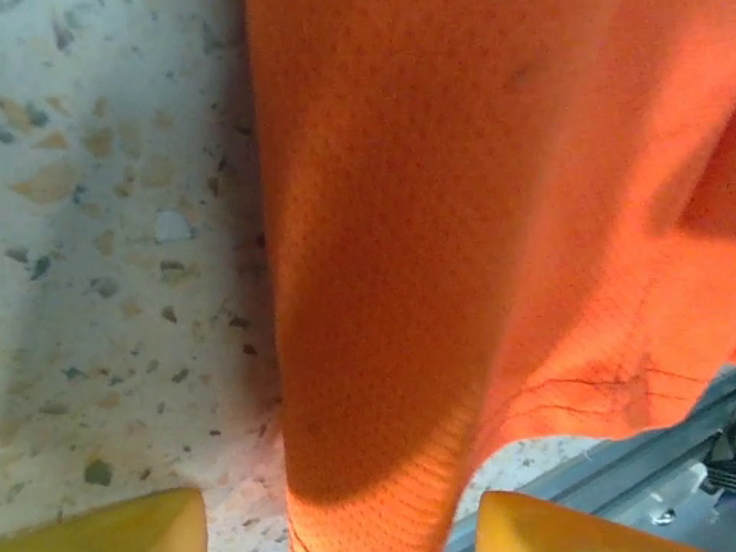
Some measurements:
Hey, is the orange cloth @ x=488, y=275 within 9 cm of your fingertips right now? yes
